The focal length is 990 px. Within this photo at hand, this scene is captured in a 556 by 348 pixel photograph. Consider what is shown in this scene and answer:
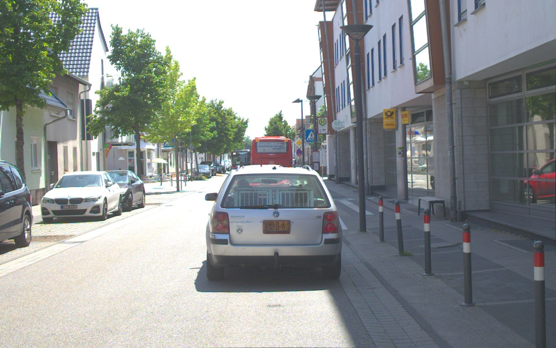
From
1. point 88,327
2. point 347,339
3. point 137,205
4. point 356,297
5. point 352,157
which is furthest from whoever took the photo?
point 352,157

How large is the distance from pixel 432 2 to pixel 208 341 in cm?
1463

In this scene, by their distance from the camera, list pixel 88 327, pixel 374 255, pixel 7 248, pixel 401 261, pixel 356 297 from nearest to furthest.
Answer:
pixel 88 327 → pixel 356 297 → pixel 401 261 → pixel 374 255 → pixel 7 248

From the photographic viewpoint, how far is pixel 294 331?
875 centimetres

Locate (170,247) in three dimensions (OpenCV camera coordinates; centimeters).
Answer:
(-191, 138, 1794)

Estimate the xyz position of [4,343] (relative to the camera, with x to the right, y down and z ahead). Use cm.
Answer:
(-235, 149, 859)

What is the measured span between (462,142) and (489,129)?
25.0 inches

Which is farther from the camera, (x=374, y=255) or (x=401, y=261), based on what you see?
(x=374, y=255)

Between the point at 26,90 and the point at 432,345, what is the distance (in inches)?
591

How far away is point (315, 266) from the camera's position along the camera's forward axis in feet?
39.3

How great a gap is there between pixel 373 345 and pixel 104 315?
10.3 feet

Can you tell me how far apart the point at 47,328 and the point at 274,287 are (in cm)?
330

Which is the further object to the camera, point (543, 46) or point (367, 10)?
point (367, 10)

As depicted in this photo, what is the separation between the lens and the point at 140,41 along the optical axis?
4016 cm

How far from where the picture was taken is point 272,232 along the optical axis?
38.3ft

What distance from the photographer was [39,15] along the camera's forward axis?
21.4m

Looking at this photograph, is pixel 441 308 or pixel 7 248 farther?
pixel 7 248

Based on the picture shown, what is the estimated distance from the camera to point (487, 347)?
7.96 m

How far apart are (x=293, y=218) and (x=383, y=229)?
30.3ft

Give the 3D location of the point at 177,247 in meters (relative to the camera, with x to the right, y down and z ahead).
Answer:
(-1.79, 1.38, 17.90)

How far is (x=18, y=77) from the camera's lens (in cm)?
2124

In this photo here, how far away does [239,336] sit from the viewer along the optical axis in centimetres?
860

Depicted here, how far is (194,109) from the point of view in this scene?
58525 millimetres
